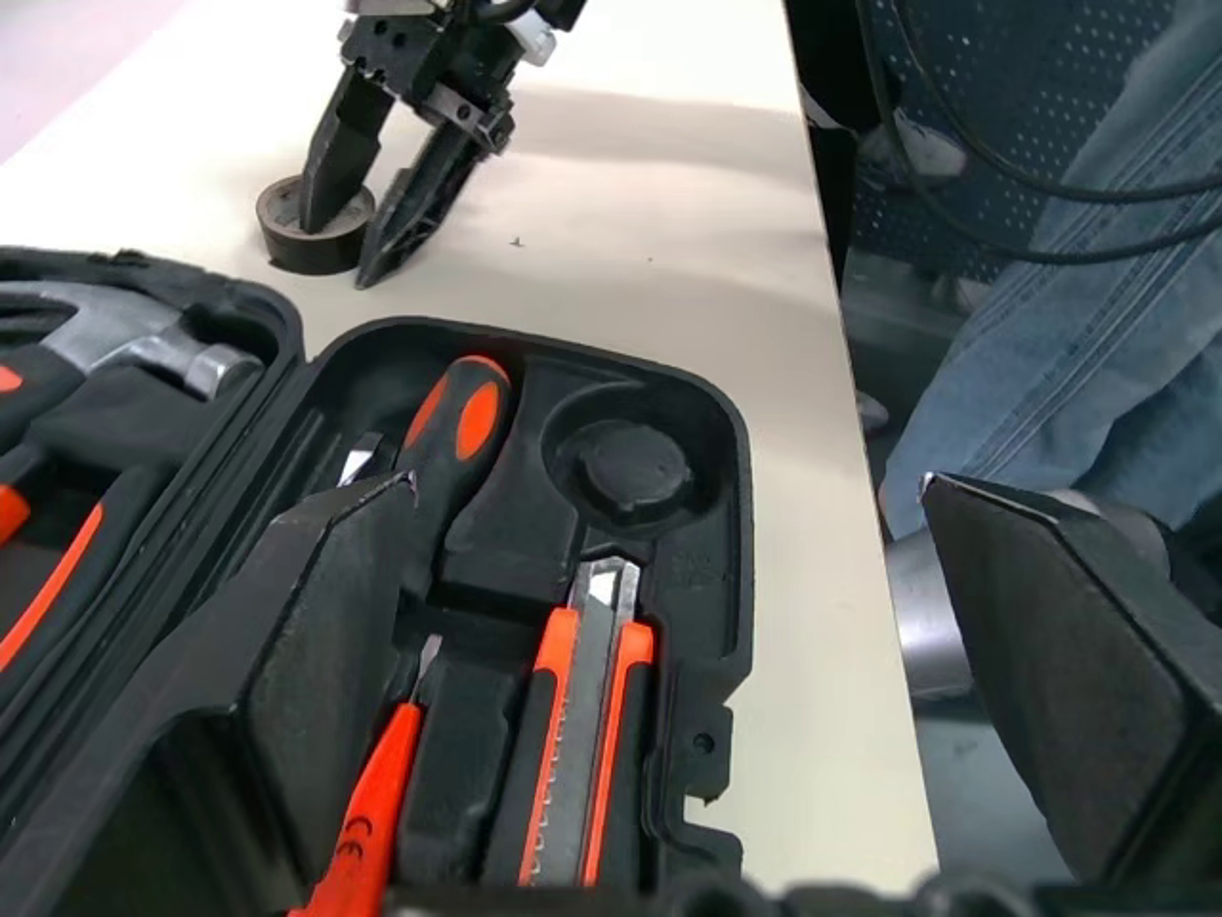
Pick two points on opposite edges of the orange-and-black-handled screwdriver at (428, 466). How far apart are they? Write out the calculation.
Real size ≈ 2.5 cm
Endpoints: (400, 452), (476, 490)
Size in the image = sqrt((476 - 400)^2 + (490 - 452)^2) = 85 px
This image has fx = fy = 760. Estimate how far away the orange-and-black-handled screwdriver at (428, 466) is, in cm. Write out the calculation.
Distance from the camera = focal length * real size / size in the image = 760 * 2.5 / 85 = 22.4 cm
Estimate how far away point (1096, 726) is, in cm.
6.8
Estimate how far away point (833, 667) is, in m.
0.21
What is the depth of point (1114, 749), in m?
0.07
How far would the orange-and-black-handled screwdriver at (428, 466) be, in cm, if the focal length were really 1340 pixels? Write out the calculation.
Distance from the camera = focal length * real size / size in the image = 1340 * 2.5 / 85 = 39.4 cm
